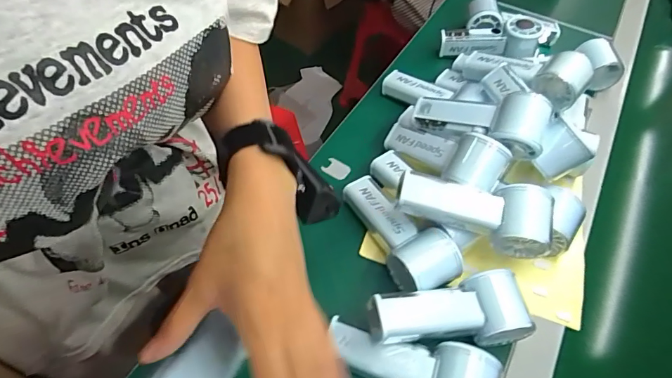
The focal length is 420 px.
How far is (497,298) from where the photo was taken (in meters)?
0.393

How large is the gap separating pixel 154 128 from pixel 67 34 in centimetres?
5.8

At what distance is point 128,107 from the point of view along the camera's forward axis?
0.206 metres

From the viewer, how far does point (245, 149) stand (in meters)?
0.264

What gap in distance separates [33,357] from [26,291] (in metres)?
0.103

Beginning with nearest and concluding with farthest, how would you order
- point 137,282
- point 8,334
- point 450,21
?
point 8,334
point 137,282
point 450,21

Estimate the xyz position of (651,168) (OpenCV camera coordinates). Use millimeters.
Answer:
(1041, -68, 1369)

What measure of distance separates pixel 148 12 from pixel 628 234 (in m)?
1.550

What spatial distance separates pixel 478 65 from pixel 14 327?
23.69 inches

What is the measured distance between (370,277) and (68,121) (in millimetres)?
336

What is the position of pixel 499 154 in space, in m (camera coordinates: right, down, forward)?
(0.173, -0.036, 0.440)

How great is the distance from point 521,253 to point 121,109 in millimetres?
370

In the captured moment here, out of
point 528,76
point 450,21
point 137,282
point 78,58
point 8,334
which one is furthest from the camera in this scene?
point 450,21

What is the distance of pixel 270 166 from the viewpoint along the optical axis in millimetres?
267

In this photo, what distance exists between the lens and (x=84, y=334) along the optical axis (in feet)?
1.375

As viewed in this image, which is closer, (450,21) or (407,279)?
(407,279)

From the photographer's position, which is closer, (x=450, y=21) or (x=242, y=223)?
(x=242, y=223)

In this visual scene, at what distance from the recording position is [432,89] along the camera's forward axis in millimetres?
576

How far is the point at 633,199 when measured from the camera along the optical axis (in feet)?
4.582

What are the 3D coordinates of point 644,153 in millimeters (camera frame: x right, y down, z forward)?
(1071, -123, 1443)

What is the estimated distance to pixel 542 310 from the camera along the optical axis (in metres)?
0.433

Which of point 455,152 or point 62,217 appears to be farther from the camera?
point 455,152

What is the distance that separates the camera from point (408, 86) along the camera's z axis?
0.586 m
